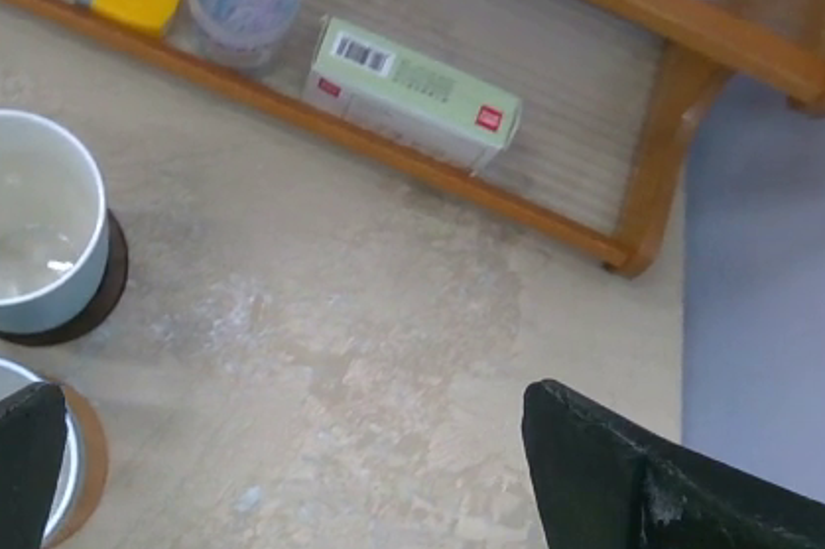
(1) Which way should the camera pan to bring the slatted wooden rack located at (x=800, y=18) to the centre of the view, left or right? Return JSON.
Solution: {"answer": "right"}
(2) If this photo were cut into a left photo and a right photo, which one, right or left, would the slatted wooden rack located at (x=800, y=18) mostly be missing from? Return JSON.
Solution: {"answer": "left"}
